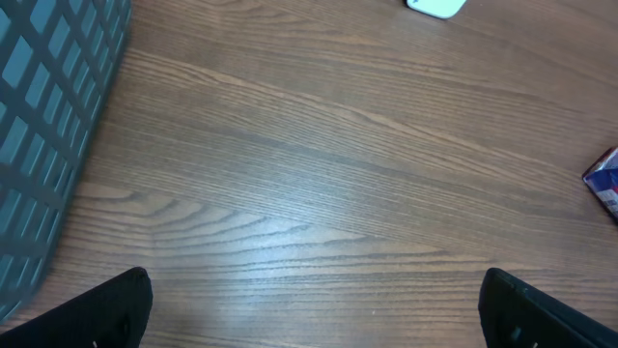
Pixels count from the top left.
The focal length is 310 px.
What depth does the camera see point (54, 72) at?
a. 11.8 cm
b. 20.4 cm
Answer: b
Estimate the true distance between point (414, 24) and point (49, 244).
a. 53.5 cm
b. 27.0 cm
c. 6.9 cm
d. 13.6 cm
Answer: a
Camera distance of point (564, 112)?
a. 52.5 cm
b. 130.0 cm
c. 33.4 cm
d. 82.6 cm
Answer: a
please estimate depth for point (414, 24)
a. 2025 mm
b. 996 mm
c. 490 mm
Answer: c
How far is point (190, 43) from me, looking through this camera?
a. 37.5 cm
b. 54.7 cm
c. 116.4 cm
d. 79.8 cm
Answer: a
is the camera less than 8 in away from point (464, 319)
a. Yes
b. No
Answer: b
